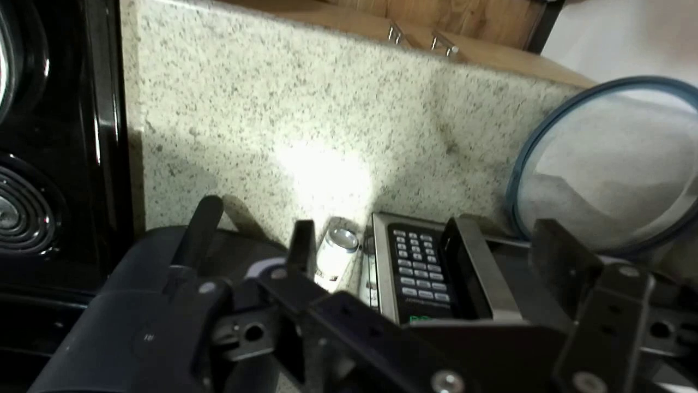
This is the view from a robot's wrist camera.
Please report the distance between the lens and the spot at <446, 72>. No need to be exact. 512 mm.
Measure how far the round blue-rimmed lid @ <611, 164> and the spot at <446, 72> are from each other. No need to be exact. 277 mm.
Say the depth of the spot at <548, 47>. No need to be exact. 1200 mm.
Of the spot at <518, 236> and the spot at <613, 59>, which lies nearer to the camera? The spot at <518, 236>.
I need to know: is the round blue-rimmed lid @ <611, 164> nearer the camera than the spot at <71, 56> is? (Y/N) N.
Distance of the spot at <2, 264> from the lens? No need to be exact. 610 mm.
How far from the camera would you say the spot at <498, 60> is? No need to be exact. 892 mm.
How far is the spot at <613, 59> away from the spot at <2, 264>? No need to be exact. 1227 mm.
